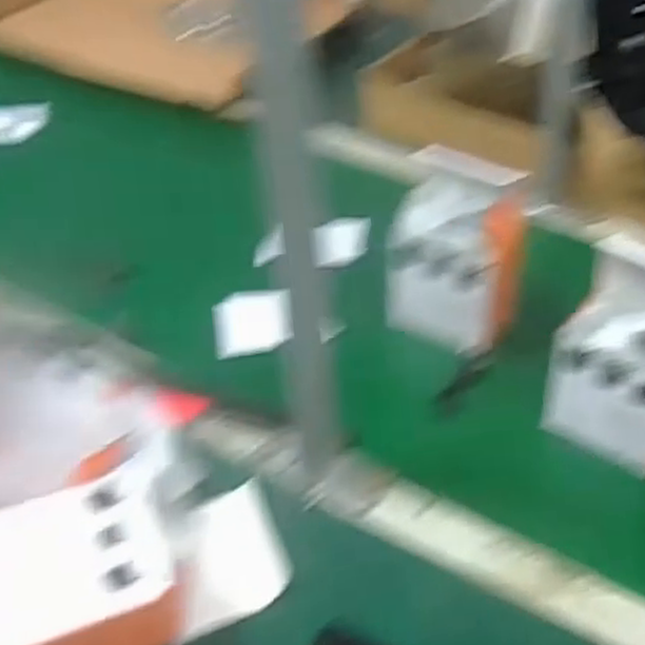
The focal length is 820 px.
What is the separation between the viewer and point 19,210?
987mm

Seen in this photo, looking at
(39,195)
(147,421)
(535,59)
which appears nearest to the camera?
(147,421)

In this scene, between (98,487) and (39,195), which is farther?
(39,195)

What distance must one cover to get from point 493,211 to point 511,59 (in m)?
0.242

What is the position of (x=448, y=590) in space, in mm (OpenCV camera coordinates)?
(88, 179, 560)

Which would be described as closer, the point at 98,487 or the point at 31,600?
the point at 31,600

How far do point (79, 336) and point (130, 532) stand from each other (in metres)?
0.231

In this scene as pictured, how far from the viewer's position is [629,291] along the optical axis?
599 mm

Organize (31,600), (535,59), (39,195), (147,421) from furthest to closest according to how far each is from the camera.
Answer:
(39,195), (535,59), (147,421), (31,600)

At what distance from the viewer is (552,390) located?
644 mm

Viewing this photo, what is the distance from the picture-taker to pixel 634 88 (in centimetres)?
80.4

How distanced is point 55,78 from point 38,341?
0.654 m

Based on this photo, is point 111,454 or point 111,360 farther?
point 111,360

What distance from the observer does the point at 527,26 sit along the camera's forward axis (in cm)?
82.3

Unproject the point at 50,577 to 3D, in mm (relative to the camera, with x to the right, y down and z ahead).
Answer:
(-153, 146, 528)

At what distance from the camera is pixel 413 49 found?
0.965 m

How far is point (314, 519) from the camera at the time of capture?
60.5 cm

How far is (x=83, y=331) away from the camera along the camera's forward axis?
739 mm

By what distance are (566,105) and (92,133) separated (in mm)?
606

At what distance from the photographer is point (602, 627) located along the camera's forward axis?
21.61 inches

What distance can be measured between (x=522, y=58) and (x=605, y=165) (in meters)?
0.143

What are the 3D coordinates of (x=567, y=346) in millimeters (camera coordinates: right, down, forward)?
(191, 18, 616)

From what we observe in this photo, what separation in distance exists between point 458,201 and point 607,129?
230 mm
